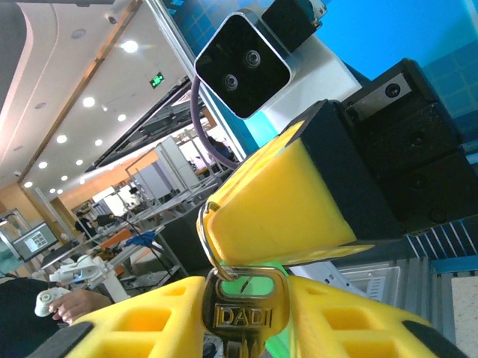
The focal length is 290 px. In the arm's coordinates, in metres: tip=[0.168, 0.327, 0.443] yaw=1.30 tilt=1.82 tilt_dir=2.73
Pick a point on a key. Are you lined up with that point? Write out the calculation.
Key: at (240, 317)
Where the gripper would land if lowered vertically: (244, 290)
Offset right in the picture ≈ 0.000 m
Offset up in the picture ≈ -0.014 m
Picture right, in the arm's axes = (cos(yaw), sin(yaw)) = (cos(1.30), sin(1.30)) = (0.267, 0.964)
Picture up, in the arm's axes = (-sin(yaw), cos(yaw)) = (-0.964, 0.267)
Move = offset right * picture right + offset up * picture up = 0.000 * (0.267, 0.964) + (-0.014) * (-0.964, 0.267) = (0.013, -0.004) m
New position = tip + move = (0.168, 0.327) + (0.013, -0.004) = (0.181, 0.323) m
Length of the move = sqrt(0.013^2 + (-0.004)^2) = 0.014 m
Lined up (within 0.02 m)? 0.014 < 0.02, so yes
